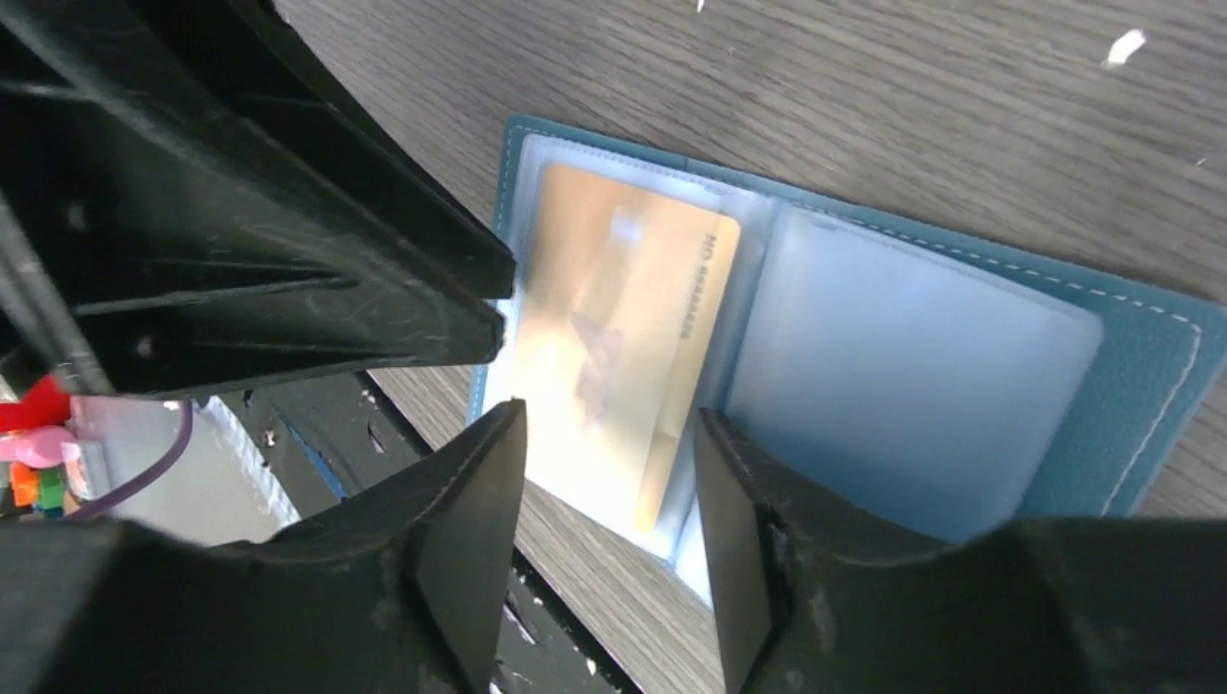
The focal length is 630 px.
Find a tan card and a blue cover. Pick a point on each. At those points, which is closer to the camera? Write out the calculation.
Tan card: at (633, 249), depth ≈ 15.3 cm
Blue cover: at (1152, 375), depth ≈ 10.0 cm
Comparison: 10.0 < 15.3
Closer: blue cover
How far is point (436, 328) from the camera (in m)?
0.141
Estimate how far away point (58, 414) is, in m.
0.657
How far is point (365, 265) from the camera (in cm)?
13.0
